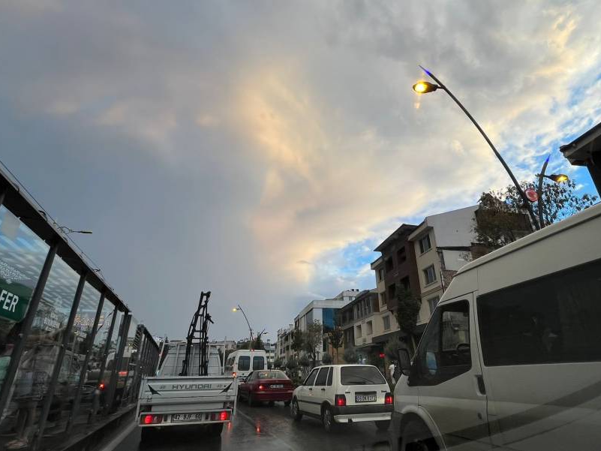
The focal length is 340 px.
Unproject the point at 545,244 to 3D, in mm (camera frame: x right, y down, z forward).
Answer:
(2104, 161, 2788)

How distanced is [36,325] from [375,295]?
128ft

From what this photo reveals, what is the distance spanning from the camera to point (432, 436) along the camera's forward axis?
364 centimetres

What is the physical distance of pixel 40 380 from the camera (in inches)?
248

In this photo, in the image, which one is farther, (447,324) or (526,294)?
(447,324)

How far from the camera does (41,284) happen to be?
4.97 m

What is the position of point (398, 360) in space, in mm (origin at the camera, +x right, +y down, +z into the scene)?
(1396, 1893, 4712)

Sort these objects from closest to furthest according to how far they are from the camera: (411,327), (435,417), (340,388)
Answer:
(435,417)
(340,388)
(411,327)

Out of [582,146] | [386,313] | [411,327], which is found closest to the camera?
[582,146]

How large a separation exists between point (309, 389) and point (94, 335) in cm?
588

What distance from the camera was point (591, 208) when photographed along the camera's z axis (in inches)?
96.3

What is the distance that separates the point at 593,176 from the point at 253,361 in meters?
20.8

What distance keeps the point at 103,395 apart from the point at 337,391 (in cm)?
805

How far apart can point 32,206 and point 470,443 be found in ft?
17.8

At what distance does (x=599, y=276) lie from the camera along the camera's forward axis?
7.44 feet

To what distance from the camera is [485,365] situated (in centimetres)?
313

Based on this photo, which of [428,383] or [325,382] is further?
[325,382]

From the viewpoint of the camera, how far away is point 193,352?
624 inches

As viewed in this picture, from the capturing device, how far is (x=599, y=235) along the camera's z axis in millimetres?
2321

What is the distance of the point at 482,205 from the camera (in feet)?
49.8

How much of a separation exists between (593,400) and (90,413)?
10475mm

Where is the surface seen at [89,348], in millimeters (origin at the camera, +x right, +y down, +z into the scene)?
(-4377, 2583, 7547)
